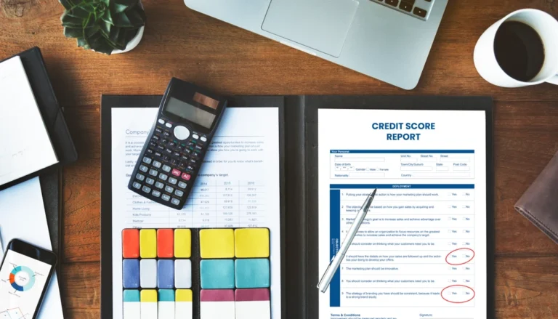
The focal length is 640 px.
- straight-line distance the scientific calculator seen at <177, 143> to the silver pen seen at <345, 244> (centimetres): 24
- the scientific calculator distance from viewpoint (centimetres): 79
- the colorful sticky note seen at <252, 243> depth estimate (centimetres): 80
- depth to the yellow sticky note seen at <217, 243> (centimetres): 80
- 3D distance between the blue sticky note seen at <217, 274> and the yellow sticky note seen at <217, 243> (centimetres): 4
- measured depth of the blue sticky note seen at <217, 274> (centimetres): 80
